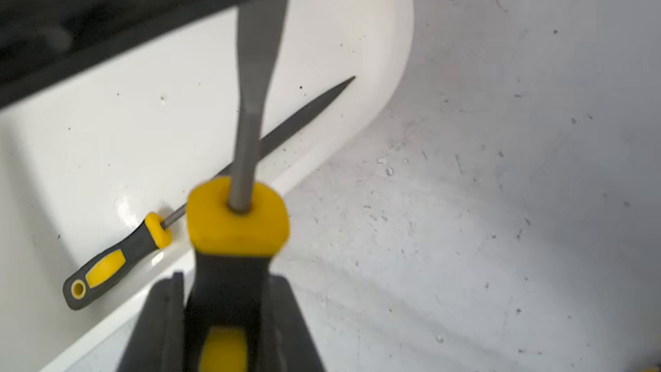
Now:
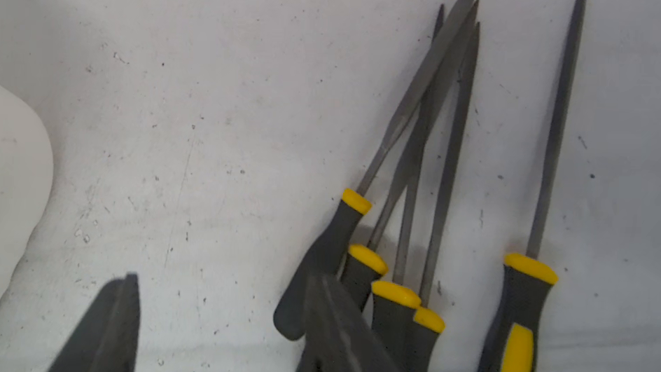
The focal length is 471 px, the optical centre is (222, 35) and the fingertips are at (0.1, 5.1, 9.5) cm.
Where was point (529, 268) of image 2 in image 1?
out of view
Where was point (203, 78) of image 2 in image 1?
[607, 72]
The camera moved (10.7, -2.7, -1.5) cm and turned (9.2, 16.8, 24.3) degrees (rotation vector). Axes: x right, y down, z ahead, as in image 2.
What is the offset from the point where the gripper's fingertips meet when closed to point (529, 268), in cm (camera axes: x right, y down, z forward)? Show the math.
Match in image 1: out of view, so can't triangulate
Estimated depth ≈ 18.1 cm
Right of the camera ≈ 11.8 cm
Down from the camera ≈ 8.4 cm
From the fingertips = (right, down, depth) - fingertips = (11.8, 8.4, 18.1) - (0.1, 5.1, 9.5) = (11.7, 3.3, 8.6) cm
Would the fingertips close on that exact spot? no
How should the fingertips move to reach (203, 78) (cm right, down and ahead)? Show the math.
Match in image 1: (607, 72)
Lens distortion: small
Corrected for the turn = (607, 72) rotated by (-9.2, -16.8, -24.3) degrees = (419, 24)
Parallax in x = 419 - 203 = 216 px
Pixels from centre = 419 - 222 = 197 px
Depth = (focal length * move right - pixels from centre * move ahead) / parallax = (471 * 10.7 - 197 * (-1.5)) / 216 = (5039.7 - (-295.5)) / 216 = 5335.2 / 216 = 24.7 cm
Right of the camera ≈ -1.0 cm
Down from the camera ≈ 2.1 cm
From the fingertips = (right, down, depth) - fingertips = (-1.0, 2.1, 24.7) - (0.1, 5.1, 9.5) = (-1.1, -3.0, 15.2) cm
Would the fingertips close on that exact spot? no
